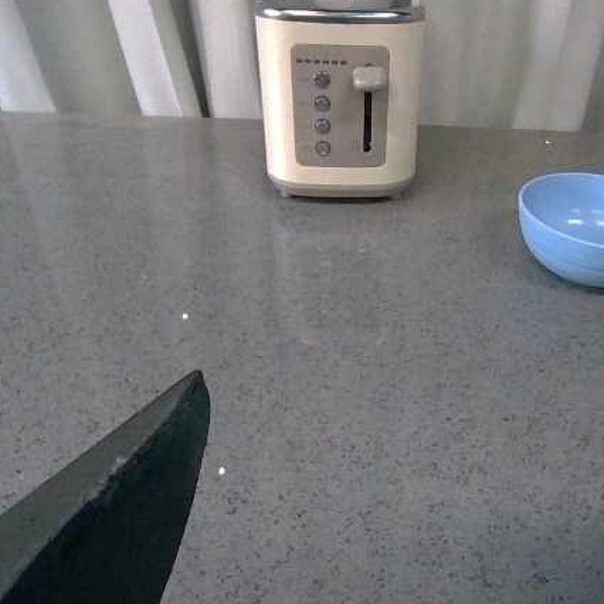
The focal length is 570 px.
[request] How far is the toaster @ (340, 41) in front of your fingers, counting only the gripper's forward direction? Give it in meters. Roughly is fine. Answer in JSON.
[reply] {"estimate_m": 0.44}
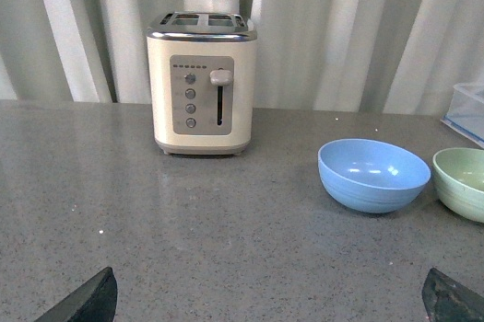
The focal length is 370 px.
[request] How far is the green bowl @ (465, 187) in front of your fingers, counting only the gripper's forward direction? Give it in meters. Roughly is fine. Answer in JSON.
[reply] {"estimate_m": 0.30}
